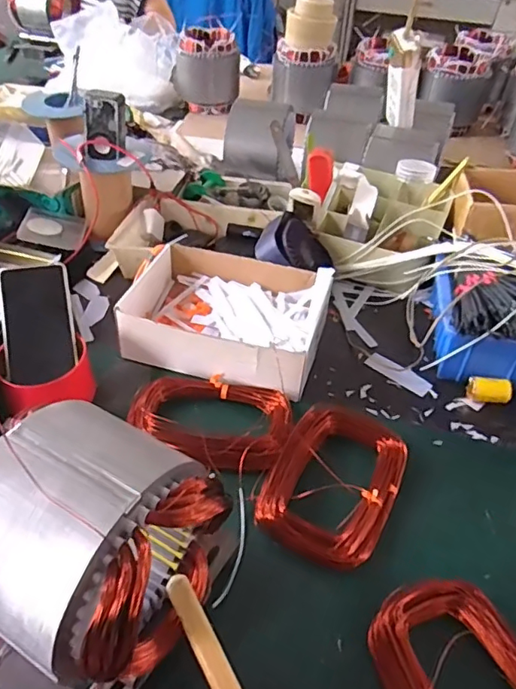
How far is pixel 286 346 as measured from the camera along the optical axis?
695mm

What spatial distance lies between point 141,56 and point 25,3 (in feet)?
1.970

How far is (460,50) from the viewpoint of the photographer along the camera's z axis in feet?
4.486

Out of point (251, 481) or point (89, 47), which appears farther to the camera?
point (89, 47)

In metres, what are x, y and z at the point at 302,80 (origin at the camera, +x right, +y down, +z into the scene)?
(0.108, -0.642, 1.320)

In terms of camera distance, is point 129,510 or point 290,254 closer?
point 129,510

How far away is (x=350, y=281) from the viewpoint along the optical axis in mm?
862

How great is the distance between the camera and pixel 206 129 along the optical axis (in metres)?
1.403

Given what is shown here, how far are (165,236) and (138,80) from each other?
2.447 ft

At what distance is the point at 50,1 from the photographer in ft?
5.528

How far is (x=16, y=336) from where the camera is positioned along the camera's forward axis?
614 mm

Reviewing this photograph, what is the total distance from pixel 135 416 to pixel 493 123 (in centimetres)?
126.2

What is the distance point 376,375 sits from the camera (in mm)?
705

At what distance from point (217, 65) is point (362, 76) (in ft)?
1.202

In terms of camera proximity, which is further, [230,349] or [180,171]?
[180,171]

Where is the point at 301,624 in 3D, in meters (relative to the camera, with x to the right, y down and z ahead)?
(0.038, 0.245, 0.458)

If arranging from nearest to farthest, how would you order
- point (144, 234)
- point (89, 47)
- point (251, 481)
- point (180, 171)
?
1. point (251, 481)
2. point (144, 234)
3. point (180, 171)
4. point (89, 47)

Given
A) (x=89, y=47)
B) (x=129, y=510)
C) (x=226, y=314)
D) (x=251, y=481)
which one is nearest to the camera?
(x=129, y=510)

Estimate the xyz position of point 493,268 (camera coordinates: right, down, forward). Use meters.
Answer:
(0.304, -0.098, 0.705)

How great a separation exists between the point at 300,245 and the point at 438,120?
453 millimetres

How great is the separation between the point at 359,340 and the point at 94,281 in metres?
0.425

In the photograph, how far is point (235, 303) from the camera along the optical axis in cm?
73.7

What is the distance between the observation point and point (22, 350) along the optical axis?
24.07 inches
